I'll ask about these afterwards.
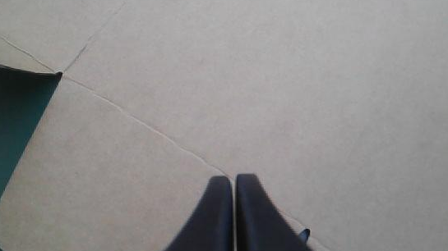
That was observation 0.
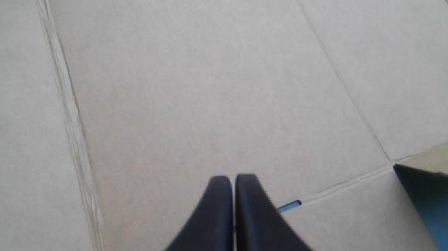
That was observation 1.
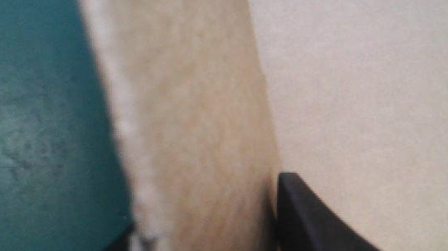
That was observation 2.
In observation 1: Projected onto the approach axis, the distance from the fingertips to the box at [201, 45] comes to 7 inches.
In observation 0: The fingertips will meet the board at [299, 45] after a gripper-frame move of 2 inches right, 0 inches up and 7 inches forward.
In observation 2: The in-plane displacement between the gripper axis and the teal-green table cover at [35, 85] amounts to 3 inches left and 1 inch up.
